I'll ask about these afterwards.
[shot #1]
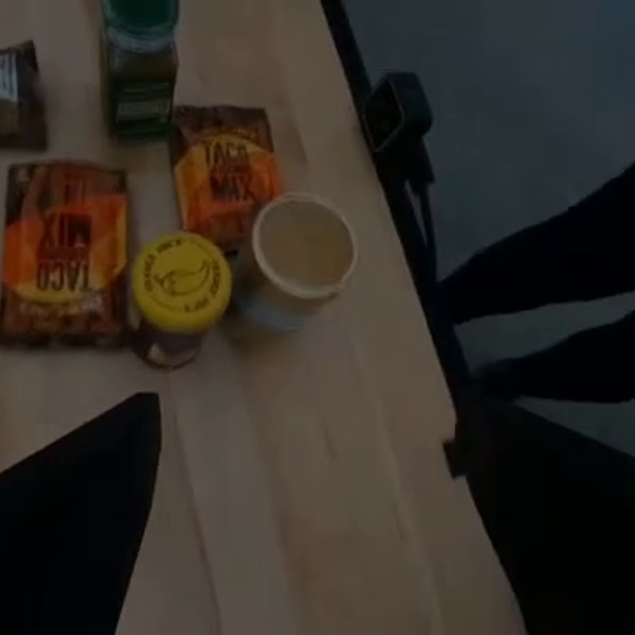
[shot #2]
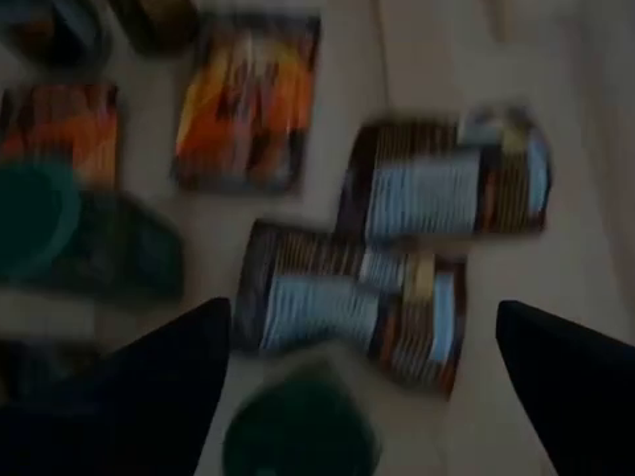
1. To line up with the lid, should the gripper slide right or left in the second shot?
Left
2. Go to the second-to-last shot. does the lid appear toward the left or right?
Left
